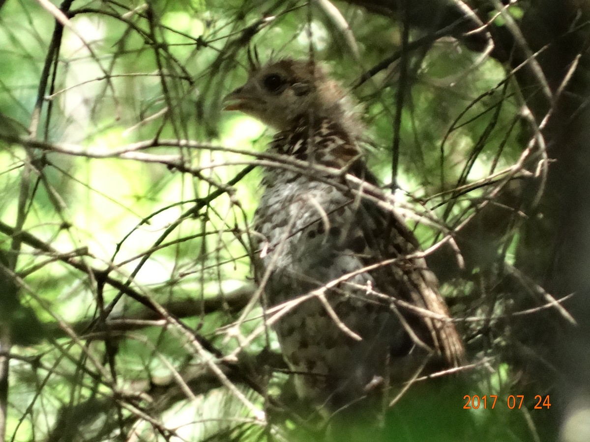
Ranking the surface at (14, 283) and the surface at (425, 292) by distance from the camera, which comes out farther?
surface at (425, 292)
How far off is the bird from whoever took this picture? I need it in centimeters. Just the number.
48.8
How far apart, point to point, are the bird at (336, 245) and the surface at (14, 283)? I need it in centimeters. Just the number.
16.0
Tell me how far into the scene the surface at (306, 248) sits, measured from the camera. I need it in centimeters. Just the number.
49.0
For this image, determine the depth of the surface at (191, 305). I need it in centimeters. Just the number.
50.1
